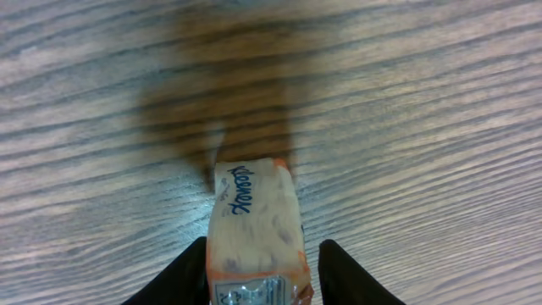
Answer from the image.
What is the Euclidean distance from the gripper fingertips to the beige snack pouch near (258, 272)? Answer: Roughly 2.4 cm
